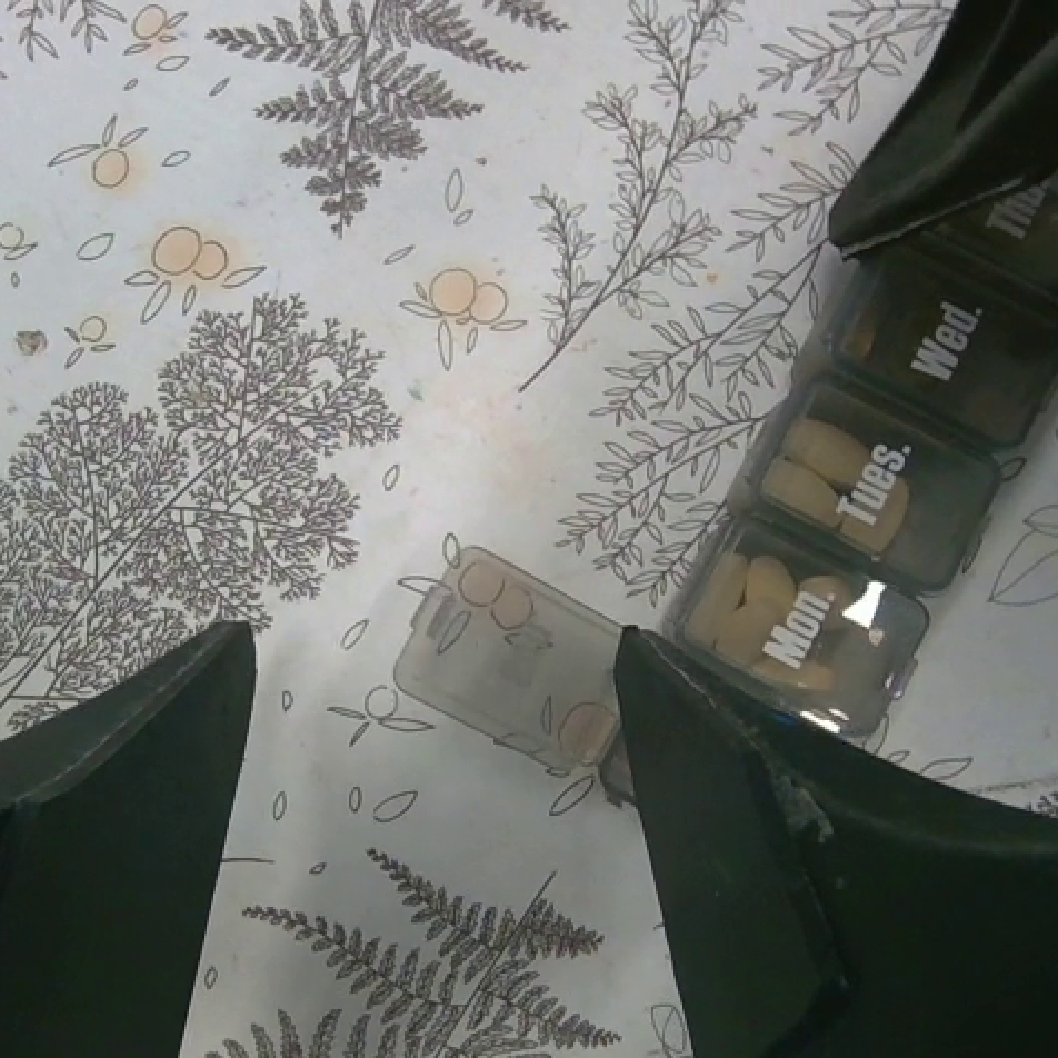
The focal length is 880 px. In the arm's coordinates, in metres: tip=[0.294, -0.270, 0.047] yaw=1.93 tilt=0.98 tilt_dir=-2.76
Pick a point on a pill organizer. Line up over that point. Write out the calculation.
Pill organizer: at (916, 327)
Spot straight below the gripper: (440, 644)
Gap right in the image ≈ 0.084 m
Gap up in the image ≈ 0.056 m
Image right, in the arm's axes = (cos(yaw), sin(yaw)) = (cos(1.93), sin(1.93)) = (-0.352, 0.936)
Image up, in the arm's axes = (-sin(yaw), cos(yaw)) = (-0.936, -0.352)
Move = gap right · image right + gap up · image up = 0.084 · (-0.352, 0.936) + 0.056 · (-0.936, -0.352) = (-0.082, 0.059) m
Target = tip + move = (0.294, -0.270) + (-0.082, 0.059) = (0.212, -0.211) m
Distance to move = √((-0.082)² + 0.059²) = 0.101 m
Lined up before the move (within 0.02 m)? 0.101 ≥ 0.02, so no
